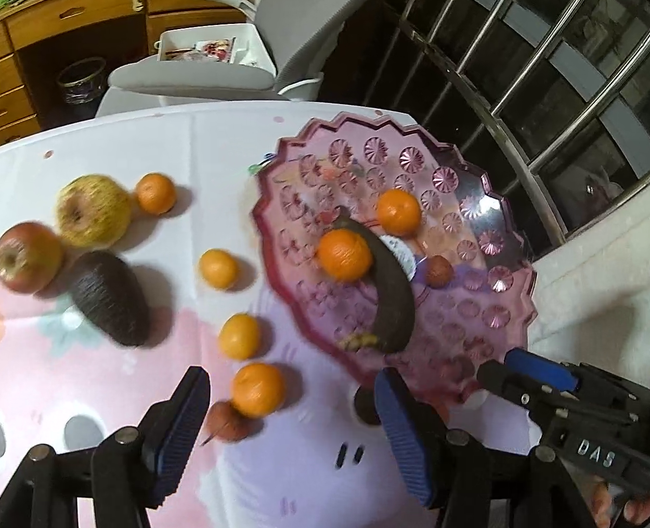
Input: in the picture how much farther away the point at (465, 122) is than the point at (256, 307)
Answer in cm.
Output: 23.5 centimetres.
Input: Report the depth value at the point at (469, 422). Answer in cm.
Output: 26.4 centimetres.
Input: Let me know whether the point at (305, 282) is farther from the camera than 50 centimetres. Write 1 for yes and 0 for no.
Output: 0
Input: Estimate the camera's range to the point at (311, 128). Answer in cm.
Output: 26.8 centimetres.
Input: Find the distance between the point at (371, 335) and the camera. Answer in cm.
Output: 21.5 centimetres.
Input: Please report the distance between the lens and the point at (221, 269). Answer in cm.
Output: 23.5 centimetres.
